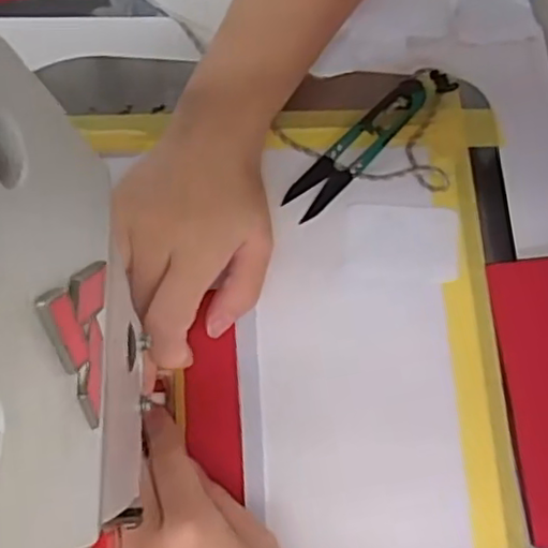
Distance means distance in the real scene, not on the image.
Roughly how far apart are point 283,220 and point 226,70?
3.33 inches

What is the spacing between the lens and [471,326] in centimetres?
36.1

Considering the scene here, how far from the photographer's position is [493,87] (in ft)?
1.347

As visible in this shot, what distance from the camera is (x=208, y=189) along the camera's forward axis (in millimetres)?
341

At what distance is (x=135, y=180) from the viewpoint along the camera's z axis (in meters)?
0.342

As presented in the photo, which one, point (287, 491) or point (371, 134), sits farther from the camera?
point (371, 134)

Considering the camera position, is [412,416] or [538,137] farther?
[538,137]

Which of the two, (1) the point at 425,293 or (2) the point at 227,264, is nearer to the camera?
(2) the point at 227,264

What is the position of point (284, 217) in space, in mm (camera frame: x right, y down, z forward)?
(6, -31, 379)

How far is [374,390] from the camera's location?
35.6 centimetres

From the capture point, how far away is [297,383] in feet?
1.168

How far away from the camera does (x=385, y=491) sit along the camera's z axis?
1.107 feet

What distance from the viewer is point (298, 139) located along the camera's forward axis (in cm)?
39.4

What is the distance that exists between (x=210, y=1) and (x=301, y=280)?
0.180 meters

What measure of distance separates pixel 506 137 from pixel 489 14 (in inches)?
3.26

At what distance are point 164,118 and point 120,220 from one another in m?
0.095

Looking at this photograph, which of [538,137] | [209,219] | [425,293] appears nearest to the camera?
[209,219]

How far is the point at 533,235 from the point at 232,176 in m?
0.169

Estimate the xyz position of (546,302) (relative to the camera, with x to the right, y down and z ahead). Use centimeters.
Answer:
(14.5, 1.5, 36.8)

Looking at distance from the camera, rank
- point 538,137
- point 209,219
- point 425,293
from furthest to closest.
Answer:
1. point 538,137
2. point 425,293
3. point 209,219

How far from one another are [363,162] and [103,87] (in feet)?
0.514

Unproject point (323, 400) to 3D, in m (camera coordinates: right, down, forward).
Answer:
(0.025, 0.064, 0.354)

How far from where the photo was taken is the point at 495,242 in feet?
1.232
